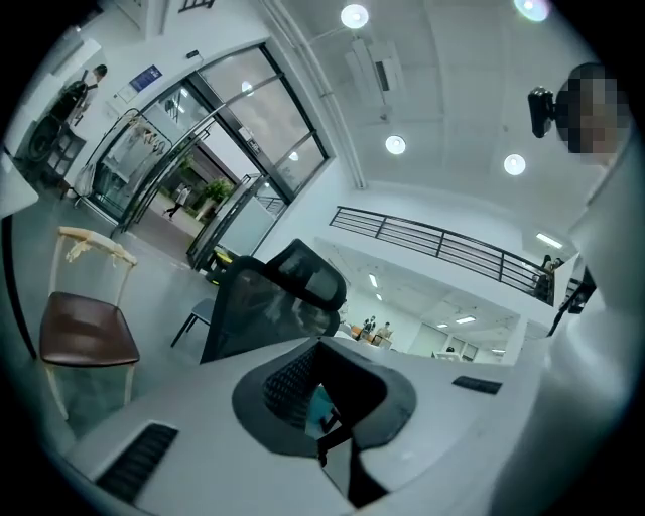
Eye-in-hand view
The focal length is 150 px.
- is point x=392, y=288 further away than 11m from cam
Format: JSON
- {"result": false}
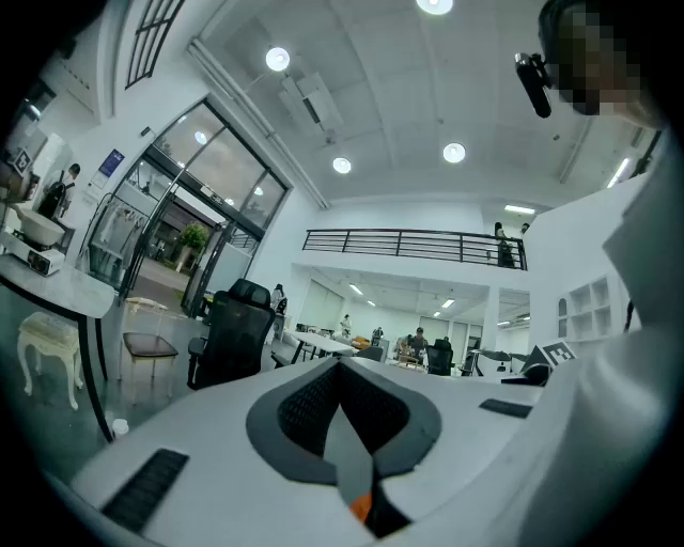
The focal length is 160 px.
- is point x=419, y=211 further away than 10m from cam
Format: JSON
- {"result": false}
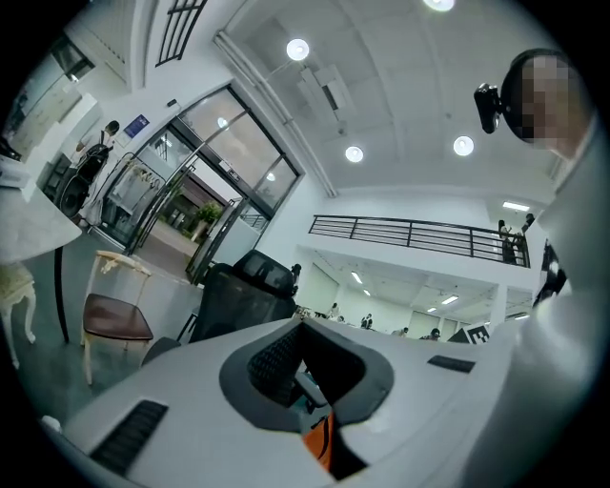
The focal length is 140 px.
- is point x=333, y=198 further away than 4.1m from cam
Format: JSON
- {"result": true}
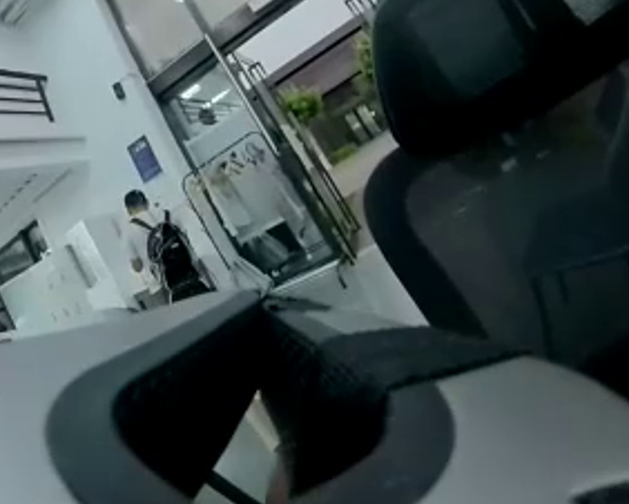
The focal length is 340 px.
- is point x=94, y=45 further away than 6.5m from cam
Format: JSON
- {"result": false}
